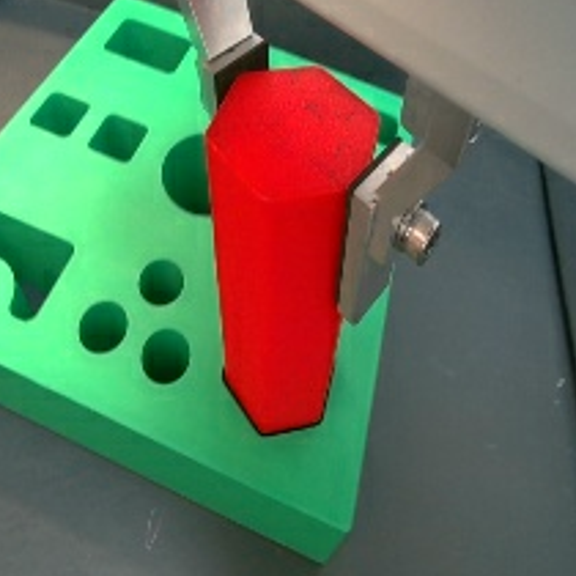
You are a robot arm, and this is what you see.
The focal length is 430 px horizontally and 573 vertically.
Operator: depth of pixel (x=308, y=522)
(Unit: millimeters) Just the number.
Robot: 175
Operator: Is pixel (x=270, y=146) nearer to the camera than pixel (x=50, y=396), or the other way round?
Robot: pixel (x=270, y=146)
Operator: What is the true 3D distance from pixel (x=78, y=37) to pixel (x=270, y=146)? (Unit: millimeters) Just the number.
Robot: 338
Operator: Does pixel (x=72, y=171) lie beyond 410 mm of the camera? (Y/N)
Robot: N
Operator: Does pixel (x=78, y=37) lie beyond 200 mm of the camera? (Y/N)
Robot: Y
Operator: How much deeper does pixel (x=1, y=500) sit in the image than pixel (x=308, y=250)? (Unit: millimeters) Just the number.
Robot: 78
